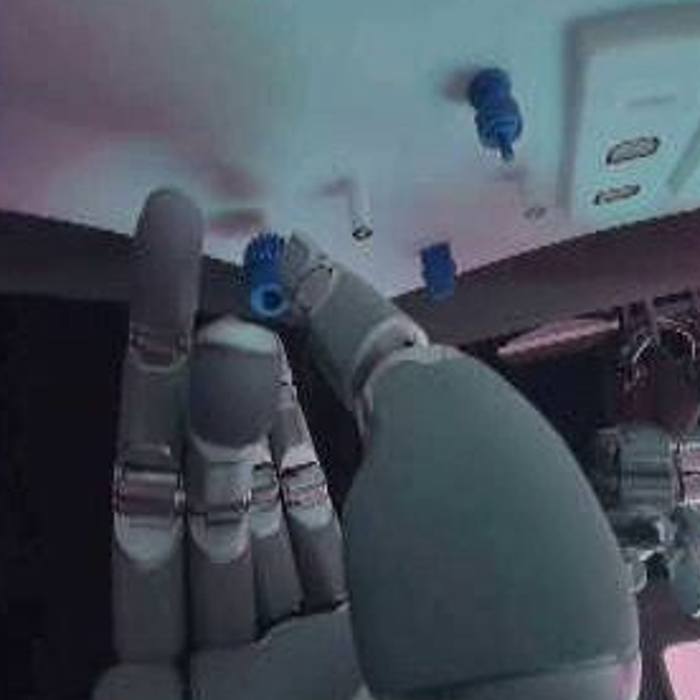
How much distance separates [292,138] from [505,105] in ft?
0.21

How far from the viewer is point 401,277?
238 millimetres

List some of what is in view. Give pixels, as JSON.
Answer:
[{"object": "small blue gear", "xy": [265, 270]}]

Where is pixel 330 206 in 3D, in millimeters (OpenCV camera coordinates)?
(-8, -50, 145)

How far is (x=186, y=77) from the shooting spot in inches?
2.80

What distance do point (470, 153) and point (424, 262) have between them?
0.266ft

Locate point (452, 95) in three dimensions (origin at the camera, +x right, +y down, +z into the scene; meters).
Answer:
(0.030, -0.063, 0.092)

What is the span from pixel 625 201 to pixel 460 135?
11.6cm

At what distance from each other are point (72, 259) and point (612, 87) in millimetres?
204

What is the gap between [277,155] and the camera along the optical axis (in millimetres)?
108

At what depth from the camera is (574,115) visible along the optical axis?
92 mm

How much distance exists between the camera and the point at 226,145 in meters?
0.10

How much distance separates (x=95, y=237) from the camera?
115mm

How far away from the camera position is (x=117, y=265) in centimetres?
13.9

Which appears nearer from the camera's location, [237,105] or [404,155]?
[237,105]

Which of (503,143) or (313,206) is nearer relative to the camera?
(503,143)

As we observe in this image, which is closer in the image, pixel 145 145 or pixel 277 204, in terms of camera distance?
pixel 145 145

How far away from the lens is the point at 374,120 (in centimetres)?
10.1
